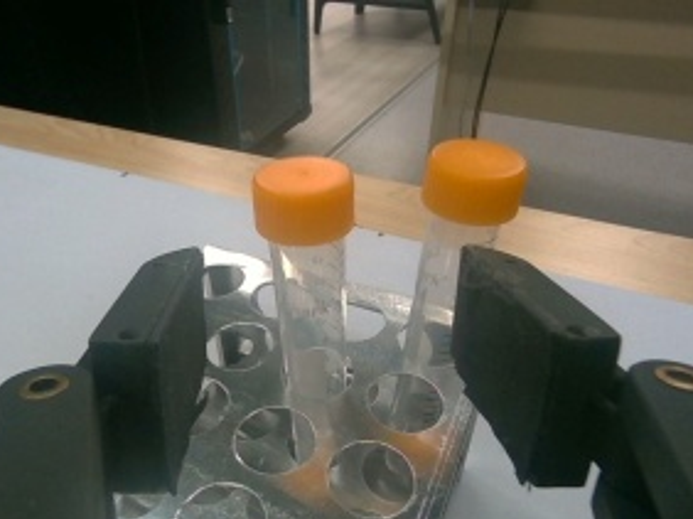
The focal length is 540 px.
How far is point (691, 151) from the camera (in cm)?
191.1
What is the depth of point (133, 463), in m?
0.079
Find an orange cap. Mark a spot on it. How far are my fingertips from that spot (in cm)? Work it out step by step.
Where the fingertips would meet: pixel (334, 326), depth ≈ 11.2 cm
Orange cap: pixel (475, 180), depth ≈ 10.9 cm
Ahead = object depth − fingertip depth = 10.9 − 11.2 = -0.3 cm
Right of the fingertips ≈ 2.9 cm
Down from the fingertips ≈ -3.0 cm
Total distance = √(ahead² + right² + down²) = √((-0.3)² + 2.9² + (-3.0)²) = 4.2 cm
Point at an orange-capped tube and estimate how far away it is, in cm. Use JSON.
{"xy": [301, 185], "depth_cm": 10.5}
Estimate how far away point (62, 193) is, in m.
0.382
